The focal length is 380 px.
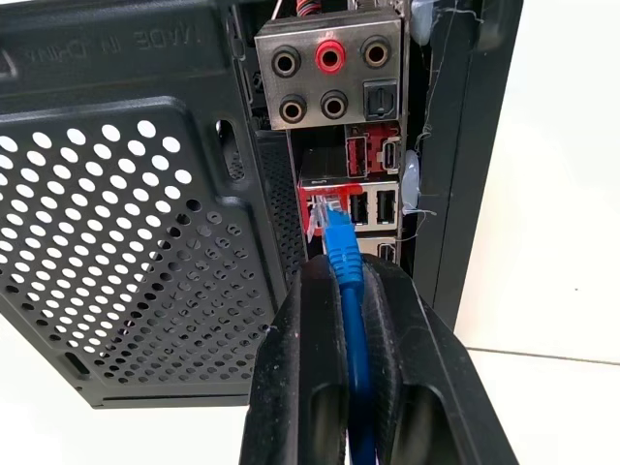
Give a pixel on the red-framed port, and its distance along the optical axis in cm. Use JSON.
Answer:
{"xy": [309, 193], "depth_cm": 12.3}

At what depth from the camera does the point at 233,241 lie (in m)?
0.13

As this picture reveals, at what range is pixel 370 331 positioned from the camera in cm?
7.1

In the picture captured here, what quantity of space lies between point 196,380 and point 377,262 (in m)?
0.14

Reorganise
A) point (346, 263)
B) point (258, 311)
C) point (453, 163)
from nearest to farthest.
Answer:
point (346, 263) < point (453, 163) < point (258, 311)

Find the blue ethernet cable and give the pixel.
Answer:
(343, 256)

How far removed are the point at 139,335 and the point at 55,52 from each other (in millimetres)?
114

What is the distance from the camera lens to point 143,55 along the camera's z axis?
0.09m

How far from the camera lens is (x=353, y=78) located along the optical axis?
0.10 meters

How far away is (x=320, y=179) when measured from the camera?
0.12 metres

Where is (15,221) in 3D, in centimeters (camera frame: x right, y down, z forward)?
(-9.5, -0.3, 12.4)

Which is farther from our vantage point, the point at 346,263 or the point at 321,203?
the point at 321,203

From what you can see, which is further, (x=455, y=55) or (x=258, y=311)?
(x=258, y=311)

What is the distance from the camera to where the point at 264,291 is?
0.14 m

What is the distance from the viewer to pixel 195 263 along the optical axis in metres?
0.13

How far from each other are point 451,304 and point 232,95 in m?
0.12

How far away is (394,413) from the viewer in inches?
2.36

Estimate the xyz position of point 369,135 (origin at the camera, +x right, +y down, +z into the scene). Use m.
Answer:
(0.019, -0.029, 0.114)
